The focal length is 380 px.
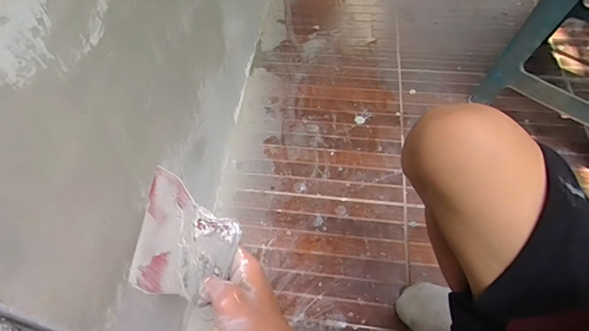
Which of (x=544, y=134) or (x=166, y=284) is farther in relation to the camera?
(x=544, y=134)

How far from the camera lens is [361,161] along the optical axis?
31.67 inches

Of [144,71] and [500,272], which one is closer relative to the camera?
[500,272]

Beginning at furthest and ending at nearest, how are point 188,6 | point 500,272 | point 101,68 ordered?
point 188,6
point 101,68
point 500,272

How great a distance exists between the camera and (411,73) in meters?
0.958

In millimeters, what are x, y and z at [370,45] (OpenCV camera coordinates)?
(210, -329, 1034)

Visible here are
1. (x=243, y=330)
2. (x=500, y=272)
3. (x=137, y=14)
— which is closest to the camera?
(x=243, y=330)

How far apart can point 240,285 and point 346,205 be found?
1.521 feet

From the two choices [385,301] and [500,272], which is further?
[385,301]

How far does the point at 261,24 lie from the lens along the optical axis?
3.481ft

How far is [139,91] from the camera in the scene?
0.458 m

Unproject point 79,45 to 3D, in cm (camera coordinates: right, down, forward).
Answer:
(-20.1, -11.2, 35.2)

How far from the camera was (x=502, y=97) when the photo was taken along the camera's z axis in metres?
0.826

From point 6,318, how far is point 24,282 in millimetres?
27

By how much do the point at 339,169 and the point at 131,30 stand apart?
1.610 feet

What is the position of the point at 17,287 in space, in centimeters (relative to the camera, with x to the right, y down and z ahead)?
(-21.5, 9.4, 29.1)

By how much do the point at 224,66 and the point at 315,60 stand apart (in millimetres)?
307

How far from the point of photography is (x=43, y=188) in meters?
0.314

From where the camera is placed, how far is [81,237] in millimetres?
364

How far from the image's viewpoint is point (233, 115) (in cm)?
85.0

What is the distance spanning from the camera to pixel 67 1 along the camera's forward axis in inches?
13.09

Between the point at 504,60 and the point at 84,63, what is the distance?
32.57 inches

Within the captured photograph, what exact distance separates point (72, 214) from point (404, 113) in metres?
0.729
